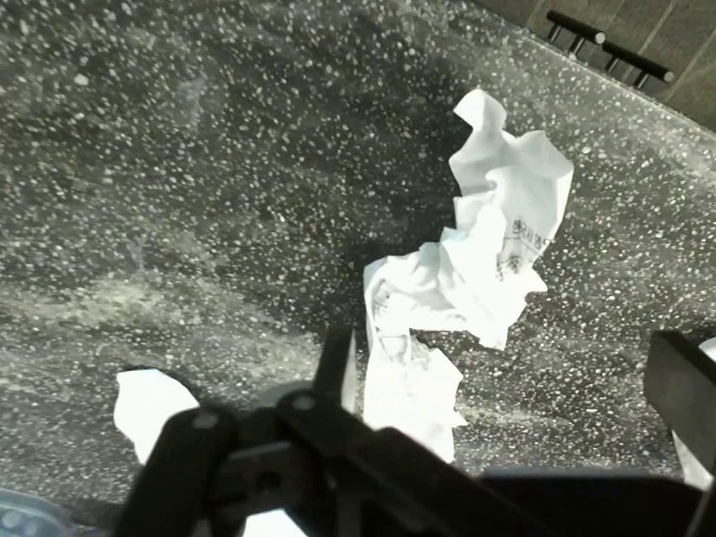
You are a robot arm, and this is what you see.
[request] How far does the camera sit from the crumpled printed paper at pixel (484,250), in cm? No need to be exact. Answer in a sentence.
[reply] The z-distance from the camera to the crumpled printed paper at pixel (484,250) is 23 centimeters.
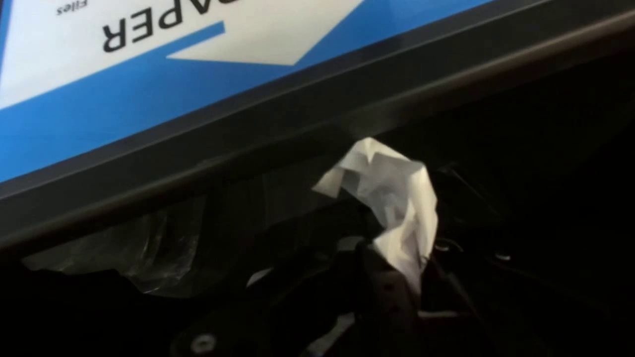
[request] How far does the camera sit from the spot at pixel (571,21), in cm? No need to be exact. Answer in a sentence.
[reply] The z-distance from the camera to the spot at pixel (571,21) is 12 centimeters.
